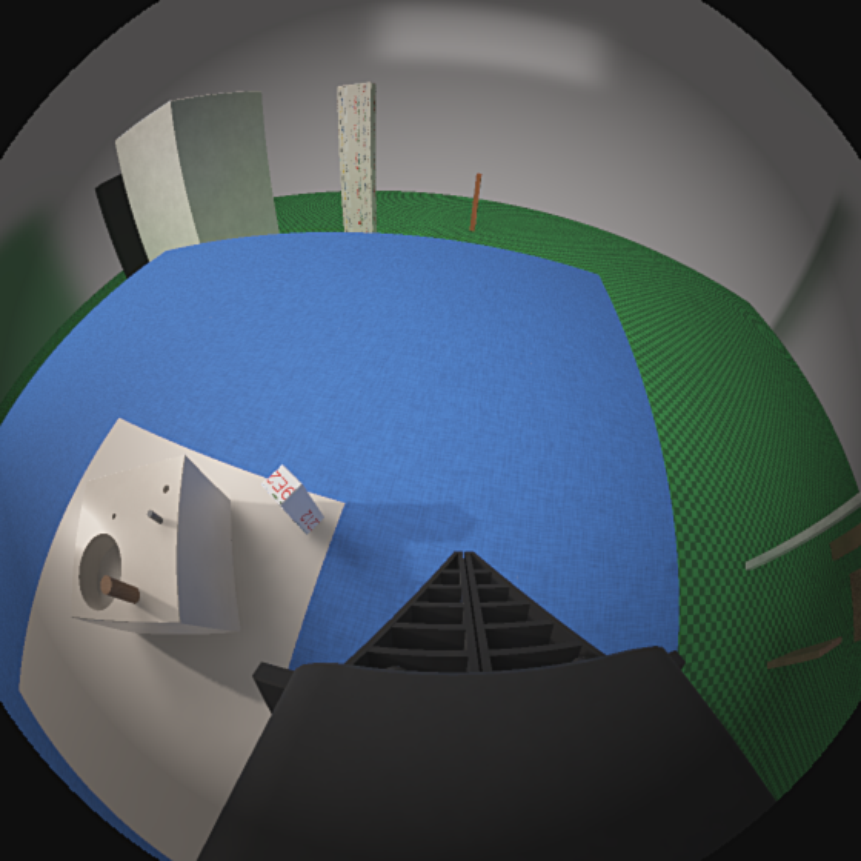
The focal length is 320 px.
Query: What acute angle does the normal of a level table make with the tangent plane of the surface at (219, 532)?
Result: approximately 0 degrees
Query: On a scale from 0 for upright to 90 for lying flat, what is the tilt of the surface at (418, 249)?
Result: approximately 90 degrees
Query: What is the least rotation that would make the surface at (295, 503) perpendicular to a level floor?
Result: approximately 1 degree
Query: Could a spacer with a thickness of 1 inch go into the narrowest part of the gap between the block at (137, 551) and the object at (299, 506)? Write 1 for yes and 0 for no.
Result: 1
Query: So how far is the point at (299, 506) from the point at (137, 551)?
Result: approximately 4 inches
